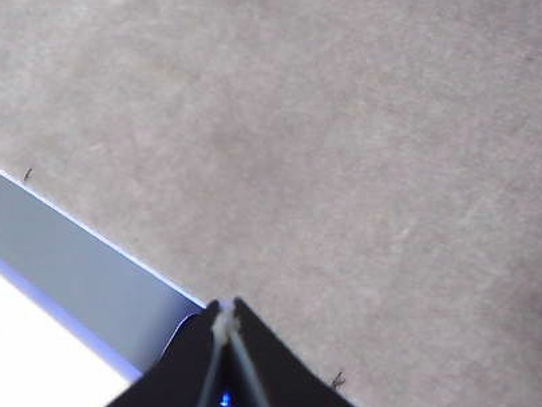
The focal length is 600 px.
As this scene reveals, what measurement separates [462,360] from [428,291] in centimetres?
3.1

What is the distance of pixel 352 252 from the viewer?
0.282 m

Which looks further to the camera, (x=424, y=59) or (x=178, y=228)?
(x=178, y=228)

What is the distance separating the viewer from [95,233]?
33.1 cm

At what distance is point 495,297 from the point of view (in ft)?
0.845

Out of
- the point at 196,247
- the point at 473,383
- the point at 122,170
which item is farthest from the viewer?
the point at 122,170

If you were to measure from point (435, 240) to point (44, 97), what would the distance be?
247mm

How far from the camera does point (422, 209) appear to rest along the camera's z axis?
0.904 ft

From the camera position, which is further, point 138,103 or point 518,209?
point 138,103

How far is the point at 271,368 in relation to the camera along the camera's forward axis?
8.9cm

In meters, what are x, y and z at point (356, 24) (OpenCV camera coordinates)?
(0.043, -0.090, 0.306)

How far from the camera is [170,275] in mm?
311

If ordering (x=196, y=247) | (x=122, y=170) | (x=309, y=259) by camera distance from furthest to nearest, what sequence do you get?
(x=122, y=170) → (x=196, y=247) → (x=309, y=259)

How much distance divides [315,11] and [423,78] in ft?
0.227

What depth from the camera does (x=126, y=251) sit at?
32.3 cm

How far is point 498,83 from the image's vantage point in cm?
27.6

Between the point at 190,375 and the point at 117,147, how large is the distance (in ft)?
0.889

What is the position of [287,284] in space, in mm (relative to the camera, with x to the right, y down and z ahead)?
(8, 39, 289)

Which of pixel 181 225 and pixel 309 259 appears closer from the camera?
pixel 309 259

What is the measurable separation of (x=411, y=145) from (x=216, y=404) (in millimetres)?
210

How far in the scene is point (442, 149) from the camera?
0.913 feet

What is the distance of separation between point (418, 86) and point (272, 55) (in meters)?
0.078

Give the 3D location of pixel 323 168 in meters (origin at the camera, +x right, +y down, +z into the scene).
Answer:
(0.025, -0.017, 0.295)
